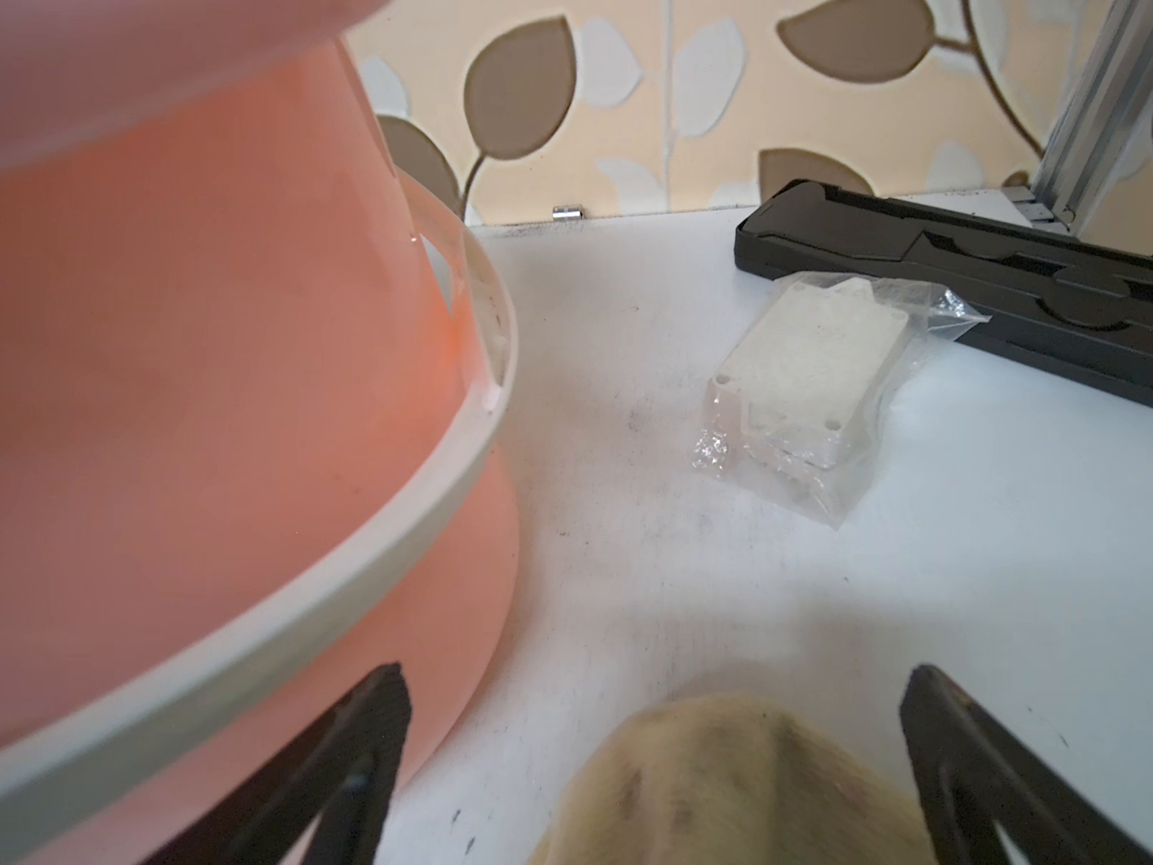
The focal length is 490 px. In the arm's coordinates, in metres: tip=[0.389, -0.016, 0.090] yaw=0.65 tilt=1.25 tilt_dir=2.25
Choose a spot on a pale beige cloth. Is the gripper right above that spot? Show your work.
Pale beige cloth: at (713, 779)
Spot straight below the gripper: (667, 764)
Gap right in the picture: about 0.012 m
Gap up in the picture: about -0.003 m
Picture right, in the arm's axes = (cos(yaw), sin(yaw)) = (cos(0.65), sin(0.65)) = (0.796, 0.605)
Picture up, in the arm's axes = (-sin(yaw), cos(yaw)) = (-0.605, 0.796)
Move = gap right * picture right + gap up * picture up = 0.012 * (0.796, 0.605) + (-0.003) * (-0.605, 0.796) = (0.011, 0.005) m
Target = tip + move = (0.389, -0.016) + (0.011, 0.005) = (0.400, -0.011) m
Length of the move = sqrt(0.011^2 + 0.005^2) = 0.012 m
Lined up (within 0.02 m)? 0.012 < 0.02, so yes
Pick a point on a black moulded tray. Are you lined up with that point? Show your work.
Black moulded tray: at (1122, 322)
Spot straight below the gripper: (667, 764)
Gap right in the picture: about 0.226 m
Gap up in the picture: about 0.172 m
Picture right, in the arm's axes = (cos(yaw), sin(yaw)) = (cos(0.65), sin(0.65)) = (0.796, 0.605)
Picture up, in the arm's axes = (-sin(yaw), cos(yaw)) = (-0.605, 0.796)
Move = gap right * picture right + gap up * picture up = 0.226 * (0.796, 0.605) + 0.172 * (-0.605, 0.796) = (0.076, 0.274) m
Target = tip + move = (0.389, -0.016) + (0.076, 0.274) = (0.465, 0.258) m
Length of the move = sqrt(0.076^2 + 0.274^2) = 0.284 m
Lined up (within 0.02 m)? 0.284 >= 0.02, so no
